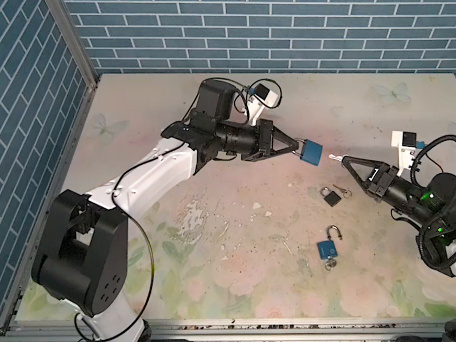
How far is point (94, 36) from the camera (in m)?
1.15
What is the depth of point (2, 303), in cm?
85.8
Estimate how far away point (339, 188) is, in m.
1.00
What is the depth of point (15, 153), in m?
0.90
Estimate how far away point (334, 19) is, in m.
1.10
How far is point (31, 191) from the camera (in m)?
0.96
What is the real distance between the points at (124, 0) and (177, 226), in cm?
60.3
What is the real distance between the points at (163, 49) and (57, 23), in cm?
28.6
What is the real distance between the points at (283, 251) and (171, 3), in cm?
69.1
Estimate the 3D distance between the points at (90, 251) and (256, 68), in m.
0.86
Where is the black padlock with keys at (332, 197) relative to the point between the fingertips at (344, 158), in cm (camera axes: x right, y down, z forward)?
0.5, 11.6, 17.9
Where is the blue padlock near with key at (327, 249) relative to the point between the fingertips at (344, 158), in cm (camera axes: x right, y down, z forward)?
-2.2, 21.1, 8.4
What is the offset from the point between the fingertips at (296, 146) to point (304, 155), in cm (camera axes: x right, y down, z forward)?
1.5, 1.9, 0.0
